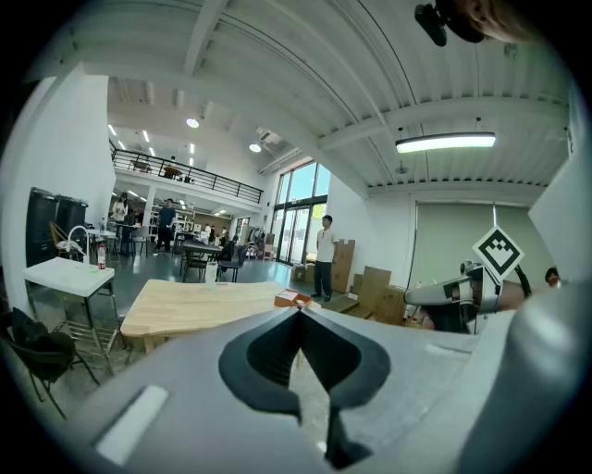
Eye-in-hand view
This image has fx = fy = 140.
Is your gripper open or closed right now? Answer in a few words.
It's open

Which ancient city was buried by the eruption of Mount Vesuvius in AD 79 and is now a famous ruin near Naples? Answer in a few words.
Pompeii

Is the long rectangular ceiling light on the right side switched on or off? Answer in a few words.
Switched on

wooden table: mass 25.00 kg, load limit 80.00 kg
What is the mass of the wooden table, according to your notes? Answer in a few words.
25.00 kg

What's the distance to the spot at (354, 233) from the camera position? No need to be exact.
approximately 3.3 meters

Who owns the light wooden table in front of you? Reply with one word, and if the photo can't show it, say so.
Unknown

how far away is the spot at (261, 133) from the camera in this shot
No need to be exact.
approximately 4.6 meters

